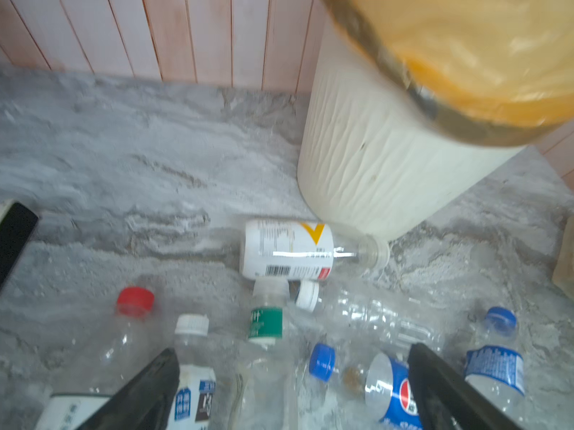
What's the lateral misalignment of the blue-capped bottle at 495,373 relative to the jaws? right: 0.21 meters
How far is the blue-capped bottle at 495,373 in front of your fingers, counting only the direction they point? 0.09 meters
